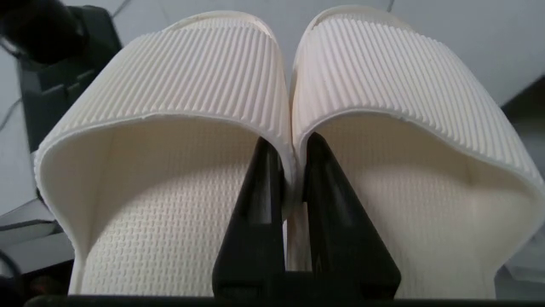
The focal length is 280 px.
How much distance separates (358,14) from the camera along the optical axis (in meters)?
0.171

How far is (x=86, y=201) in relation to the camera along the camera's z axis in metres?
0.126

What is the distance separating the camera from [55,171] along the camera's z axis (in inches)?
4.45

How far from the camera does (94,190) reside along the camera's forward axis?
128mm

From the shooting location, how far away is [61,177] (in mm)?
116
